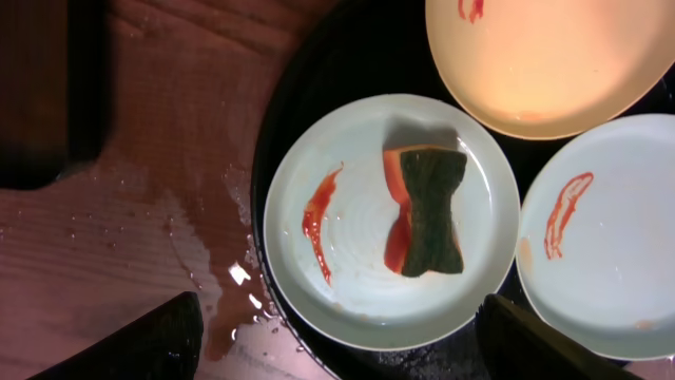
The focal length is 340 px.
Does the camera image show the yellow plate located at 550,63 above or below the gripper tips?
above

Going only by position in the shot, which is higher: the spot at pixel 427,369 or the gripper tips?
the gripper tips

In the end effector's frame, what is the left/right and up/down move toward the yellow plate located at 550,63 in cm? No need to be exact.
right by 15 / up by 5

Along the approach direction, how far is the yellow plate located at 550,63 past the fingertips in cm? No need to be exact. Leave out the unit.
19

